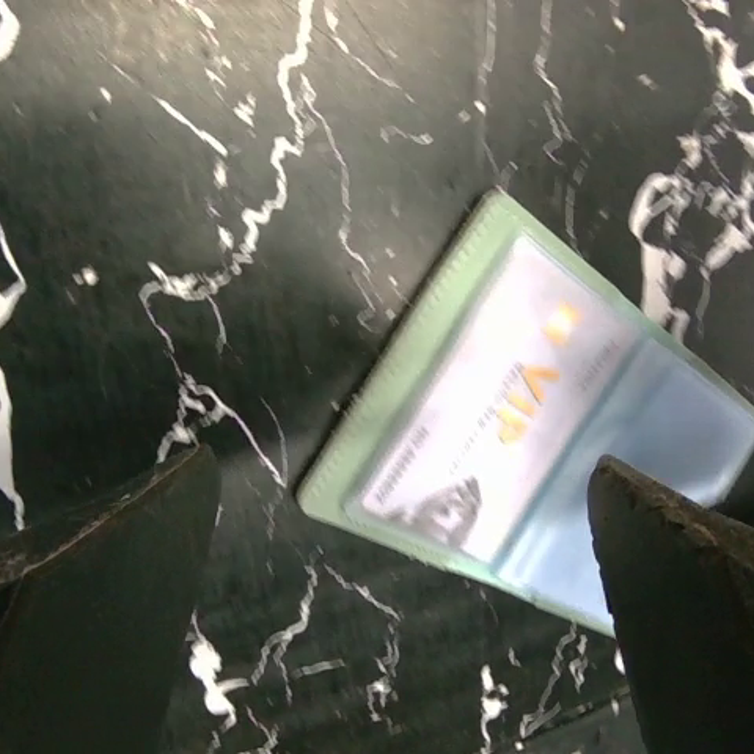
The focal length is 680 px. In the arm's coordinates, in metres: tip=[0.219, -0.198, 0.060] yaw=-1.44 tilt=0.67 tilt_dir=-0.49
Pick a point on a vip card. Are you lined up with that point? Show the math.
Vip card: at (472, 424)
Where the gripper would land if it went straight down: (331, 396)
Offset right in the picture ≈ 0.042 m
Offset up in the picture ≈ -0.014 m
Picture right, in the arm's axes = (cos(yaw), sin(yaw)) = (cos(-1.44), sin(-1.44)) = (0.130, -0.991)
Picture up, in the arm's axes = (-sin(yaw), cos(yaw)) = (0.991, 0.130)
Move = offset right * picture right + offset up * picture up = 0.042 * (0.130, -0.991) + (-0.014) * (0.991, 0.130) = (-0.008, -0.043) m
New position = tip + move = (0.219, -0.198) + (-0.008, -0.043) = (0.211, -0.241) m
Distance to move = sqrt((-0.008)^2 + (-0.043)^2) = 0.044 m
Lined up (within 0.02 m)? 0.044 >= 0.02, so no
